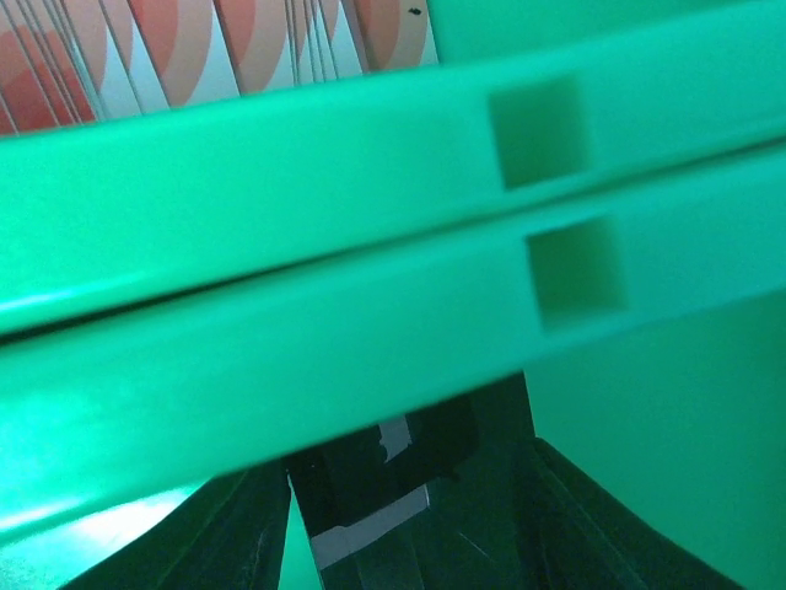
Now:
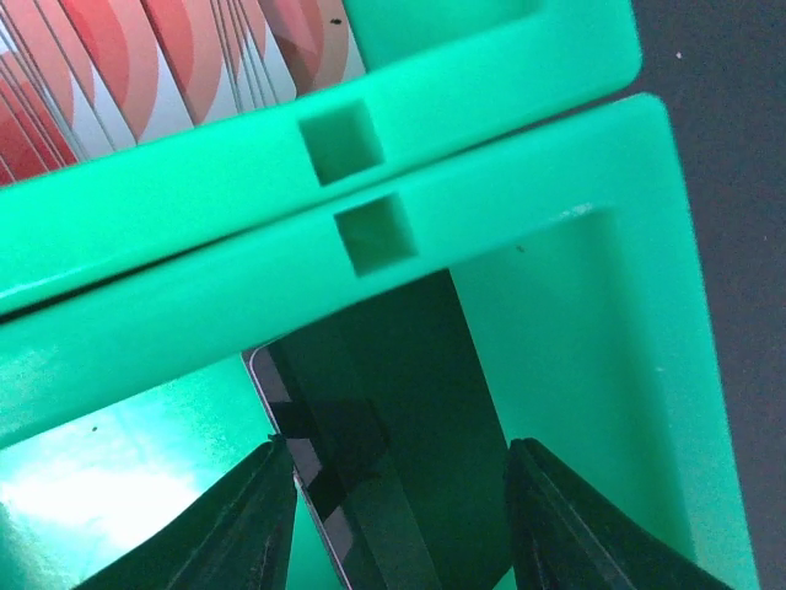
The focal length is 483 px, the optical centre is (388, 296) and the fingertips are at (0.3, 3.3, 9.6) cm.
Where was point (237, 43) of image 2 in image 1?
[305, 18]
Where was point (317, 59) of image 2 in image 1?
[390, 47]
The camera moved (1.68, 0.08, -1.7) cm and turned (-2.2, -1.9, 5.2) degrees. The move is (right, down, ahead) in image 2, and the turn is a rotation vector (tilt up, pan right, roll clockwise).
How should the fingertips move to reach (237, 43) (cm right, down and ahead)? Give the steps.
In image 1: (305, 18)
Lens distortion: small
Corrected for the turn = (305, 18) rotated by (2.2, 1.9, -5.2) degrees = (294, 3)
Shift in x = 294 − 237 = 57 px
Pixels from centre = 294 − 388 = -94 px
Depth = (focal length × move right − pixels from centre × move ahead) / shift = (483 × 1.68 − (-94) × (-1.7)) / 57 = (811.44 − 159.8) / 57 = 651.64 / 57 = 11.4 cm
Right of the camera = (x − centre x) × depth / focal length = (237 − 388) × 11.4 / 483 = -3.6 cm
Down from the camera = (y − centre y) × depth / focal length = (43 − 296) × 11.4 / 483 = -6.0 cm
From the fingertips = (right, down, depth) − fingertips = (-3.6, -6.0, 11.4) − (0.3, 3.3, 9.6) = (-3.9, -9.3, 1.8) cm
Between the fingers? no
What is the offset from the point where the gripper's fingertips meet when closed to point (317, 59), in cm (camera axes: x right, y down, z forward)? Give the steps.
In image 1: (390, 47)
Lens distortion: small
Corrected for the turn = (390, 47) rotated by (2.2, 1.9, -5.2) degrees = (382, 23)
Shift in x = 382 − 317 = 65 px
Pixels from centre = 382 − 388 = -6 px
Depth = (focal length × move right − pixels from centre × move ahead) / shift = (483 × 1.68 − (-6) × (-1.7)) / 65 = (811.44 − 10.2) / 65 = 801.24 / 65 = 12.3 cm
Right of the camera = (x − centre x) × depth / focal length = (317 − 388) × 12.3 / 483 = -1.8 cm
Down from the camera = (y − centre y) × depth / focal length = (59 − 296) × 12.3 / 483 = -6.0 cm
From the fingertips = (right, down, depth) − fingertips = (-1.8, -6.0, 12.3) − (0.3, 3.3, 9.6) = (-2.1, -9.3, 2.7) cm
Between the fingers? no
